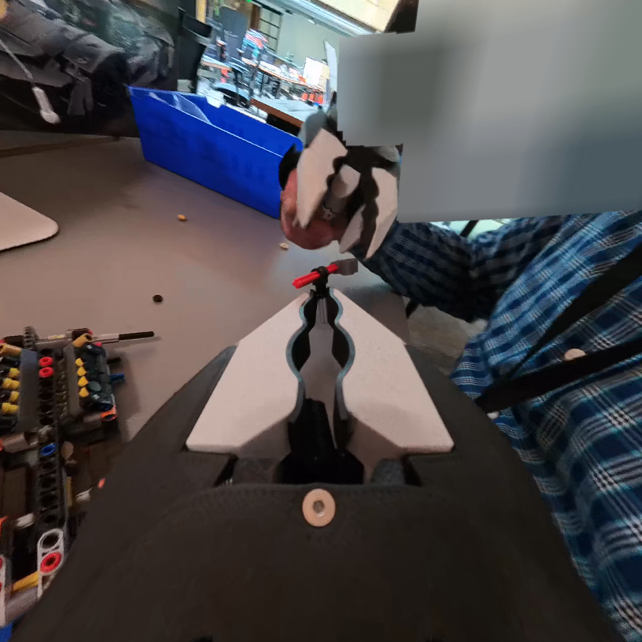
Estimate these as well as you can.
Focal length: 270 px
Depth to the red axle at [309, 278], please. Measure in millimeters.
around 132 millimeters
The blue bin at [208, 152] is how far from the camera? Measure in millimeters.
around 447 millimeters
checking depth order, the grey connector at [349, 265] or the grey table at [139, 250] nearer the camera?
the grey connector
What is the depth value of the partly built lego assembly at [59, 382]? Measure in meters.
around 0.165 meters
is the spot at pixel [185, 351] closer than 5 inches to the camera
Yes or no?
no
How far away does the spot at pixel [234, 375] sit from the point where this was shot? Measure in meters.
around 0.082 meters
